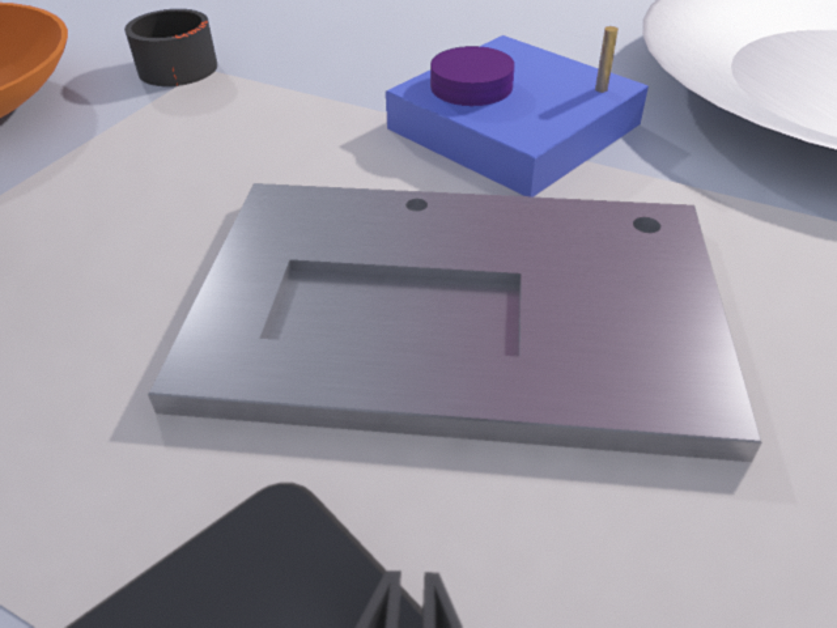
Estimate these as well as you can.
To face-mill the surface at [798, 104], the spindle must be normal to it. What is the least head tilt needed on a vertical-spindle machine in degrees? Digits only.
0
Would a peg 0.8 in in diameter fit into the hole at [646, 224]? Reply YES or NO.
NO.
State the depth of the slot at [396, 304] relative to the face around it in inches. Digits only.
0.2
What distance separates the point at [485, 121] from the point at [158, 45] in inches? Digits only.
6.8
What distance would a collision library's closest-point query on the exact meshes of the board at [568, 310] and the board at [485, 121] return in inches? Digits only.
0.5
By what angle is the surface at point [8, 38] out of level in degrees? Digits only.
41
